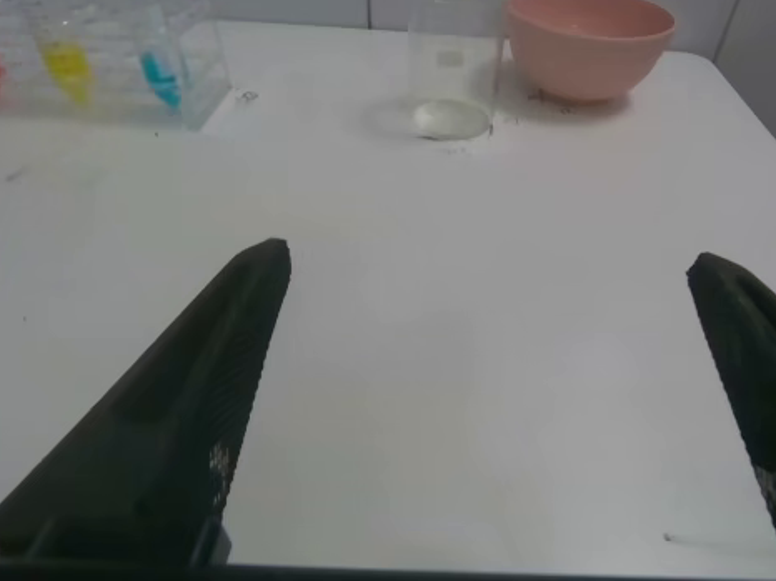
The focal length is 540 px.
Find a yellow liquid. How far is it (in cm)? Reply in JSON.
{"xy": [69, 67], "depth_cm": 40.9}
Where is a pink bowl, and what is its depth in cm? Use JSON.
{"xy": [608, 22], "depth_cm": 52.5}
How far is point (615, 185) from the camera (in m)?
0.402
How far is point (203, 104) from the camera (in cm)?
44.8
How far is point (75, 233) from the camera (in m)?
0.331
